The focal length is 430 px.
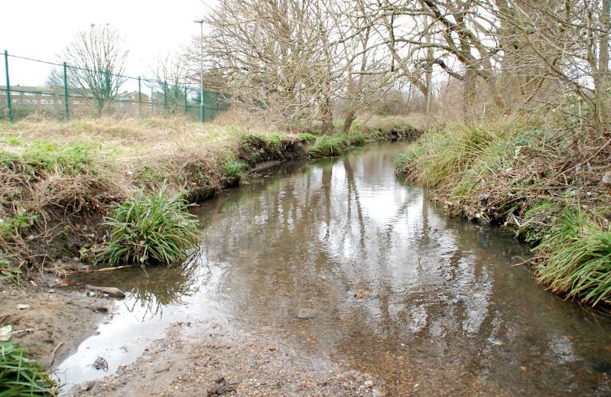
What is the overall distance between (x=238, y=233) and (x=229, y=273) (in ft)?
5.92

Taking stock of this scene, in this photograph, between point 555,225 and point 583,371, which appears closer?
point 583,371

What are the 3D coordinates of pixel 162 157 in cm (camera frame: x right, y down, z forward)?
(-276, -78, 828)

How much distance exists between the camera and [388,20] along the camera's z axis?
730 cm

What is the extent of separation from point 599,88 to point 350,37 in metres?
3.51

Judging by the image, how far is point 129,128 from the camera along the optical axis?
10786mm

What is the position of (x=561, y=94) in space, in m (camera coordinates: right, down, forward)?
(3.50, -1.42, 5.86)

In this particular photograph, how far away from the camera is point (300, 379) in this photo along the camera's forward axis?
289 centimetres

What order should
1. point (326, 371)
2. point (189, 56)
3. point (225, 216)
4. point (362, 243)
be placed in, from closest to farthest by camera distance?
point (326, 371)
point (362, 243)
point (225, 216)
point (189, 56)

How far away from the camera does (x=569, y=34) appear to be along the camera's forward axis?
5953 millimetres

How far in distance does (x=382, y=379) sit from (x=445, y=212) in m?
5.75

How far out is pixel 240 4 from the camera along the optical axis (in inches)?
685

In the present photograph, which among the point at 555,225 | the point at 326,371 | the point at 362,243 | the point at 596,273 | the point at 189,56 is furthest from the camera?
the point at 189,56

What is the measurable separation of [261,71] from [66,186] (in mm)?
8295

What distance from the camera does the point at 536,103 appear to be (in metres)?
7.64

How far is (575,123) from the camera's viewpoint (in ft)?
19.9

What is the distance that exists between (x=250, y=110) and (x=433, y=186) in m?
12.2

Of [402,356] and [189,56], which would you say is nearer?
[402,356]

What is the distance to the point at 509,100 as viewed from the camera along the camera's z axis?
9175 millimetres

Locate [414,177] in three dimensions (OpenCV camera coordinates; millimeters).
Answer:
(3042, -595, 11911)

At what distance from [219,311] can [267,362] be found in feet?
3.38

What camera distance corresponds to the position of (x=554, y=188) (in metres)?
5.51

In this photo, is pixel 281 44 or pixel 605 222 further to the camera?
pixel 281 44
